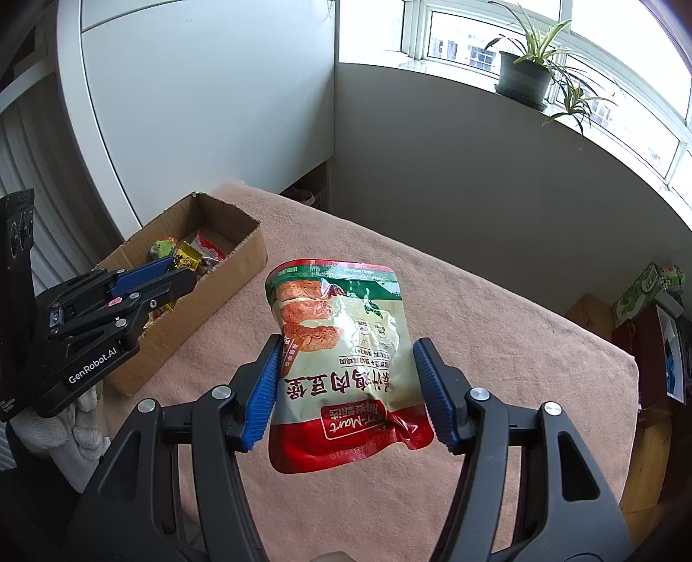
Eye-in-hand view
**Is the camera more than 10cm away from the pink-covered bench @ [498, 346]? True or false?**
True

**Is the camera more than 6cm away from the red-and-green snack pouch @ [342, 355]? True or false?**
True

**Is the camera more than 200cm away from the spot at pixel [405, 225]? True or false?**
False

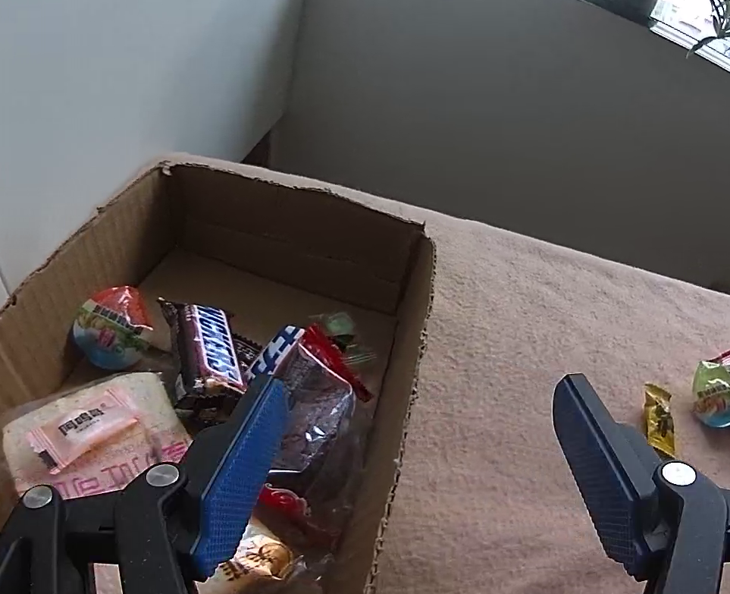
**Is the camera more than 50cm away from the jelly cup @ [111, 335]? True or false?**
False

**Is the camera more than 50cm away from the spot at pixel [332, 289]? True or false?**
False

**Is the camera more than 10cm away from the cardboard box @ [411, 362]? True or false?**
True

